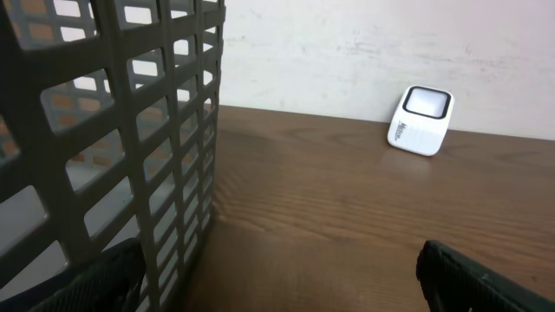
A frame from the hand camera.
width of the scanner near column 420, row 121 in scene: 8.5 cm.
